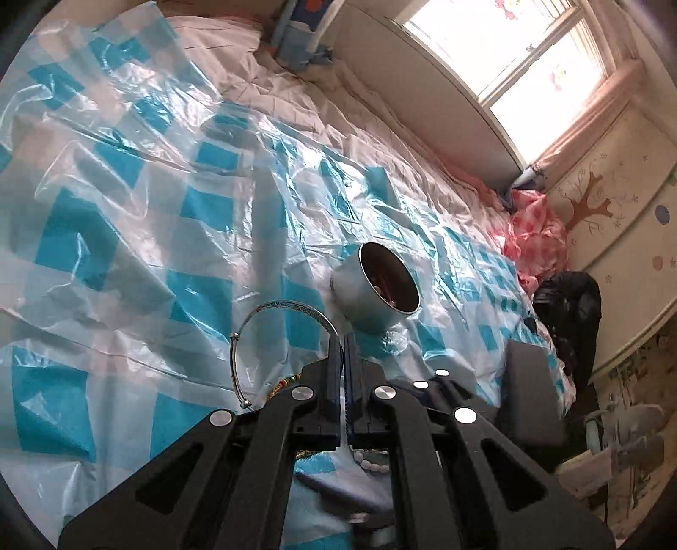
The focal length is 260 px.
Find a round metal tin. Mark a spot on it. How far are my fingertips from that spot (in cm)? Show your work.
Where the fingertips would meet: at (336, 343), depth ≈ 13.1 cm
Round metal tin: at (372, 292), depth ≈ 25.2 cm
Forward = object depth - fingertip depth = 25.2 - 13.1 = 12.1 cm
Right of the fingertips ≈ 3.5 cm
Down from the fingertips ≈ -1.9 cm
Distance = sqrt(forward^2 + right^2 + down^2) = sqrt(12.1^2 + 3.5^2 + (-1.9)^2) = 12.7 cm
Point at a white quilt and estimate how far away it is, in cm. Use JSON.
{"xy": [270, 84], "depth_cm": 52.6}
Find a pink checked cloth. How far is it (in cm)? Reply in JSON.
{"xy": [533, 237], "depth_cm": 104.0}
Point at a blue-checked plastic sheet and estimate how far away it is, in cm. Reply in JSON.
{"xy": [127, 262], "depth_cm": 12.9}
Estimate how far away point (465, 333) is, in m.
0.376
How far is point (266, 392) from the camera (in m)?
0.165
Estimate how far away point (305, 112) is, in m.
0.560
